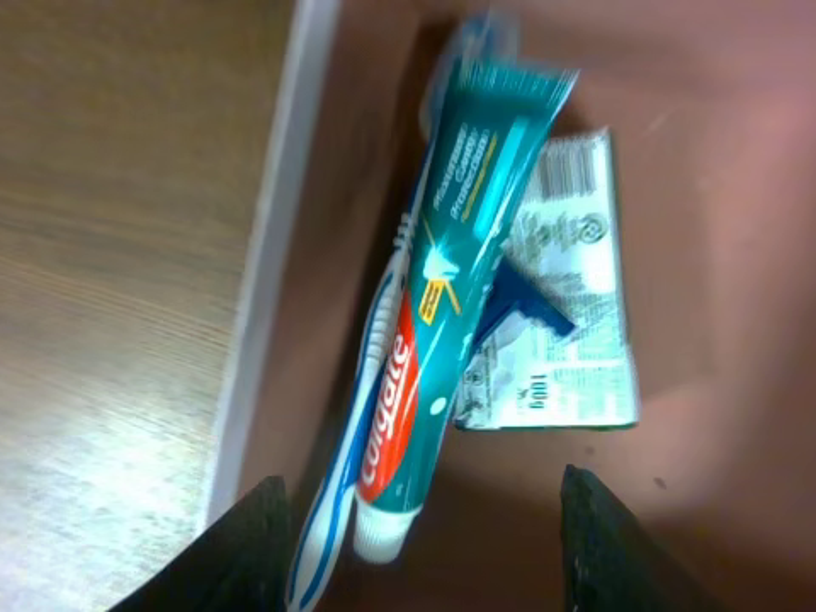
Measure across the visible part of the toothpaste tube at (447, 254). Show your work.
True size ≈ 12.6 cm
Edge pixels: (358, 503), (516, 65)
Size in the image = √((516 − 358)² + (503 − 65)²) = 466 px
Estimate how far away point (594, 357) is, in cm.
16.0
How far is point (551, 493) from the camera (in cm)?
19.6
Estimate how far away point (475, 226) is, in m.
0.133
